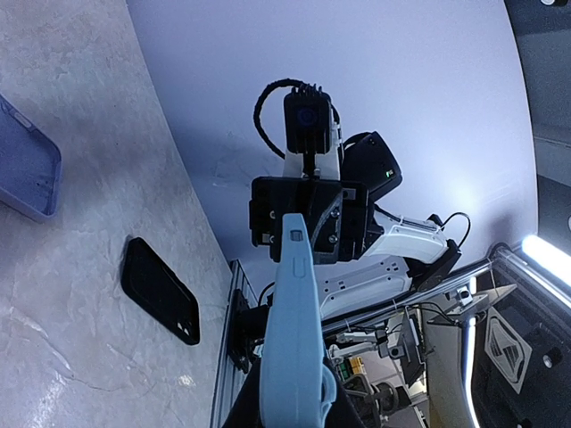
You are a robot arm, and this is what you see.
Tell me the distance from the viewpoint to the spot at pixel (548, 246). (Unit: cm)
approximately 62.3 cm
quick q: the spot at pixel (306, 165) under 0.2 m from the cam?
nope
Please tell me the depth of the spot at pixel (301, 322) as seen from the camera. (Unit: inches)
approximately 2.8 in
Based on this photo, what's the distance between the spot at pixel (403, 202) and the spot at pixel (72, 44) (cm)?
approximately 74.7 cm
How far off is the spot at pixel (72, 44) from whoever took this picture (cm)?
approximately 28.2 cm
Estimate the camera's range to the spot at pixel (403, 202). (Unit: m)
approximately 0.752 m
